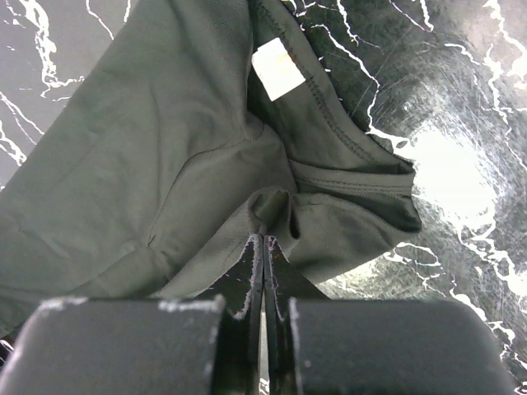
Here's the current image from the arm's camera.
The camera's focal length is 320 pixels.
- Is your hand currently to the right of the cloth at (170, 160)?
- yes
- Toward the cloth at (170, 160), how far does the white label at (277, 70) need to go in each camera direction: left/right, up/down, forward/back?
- left by 8.0 cm / down by 4.8 cm / forward by 5.2 cm
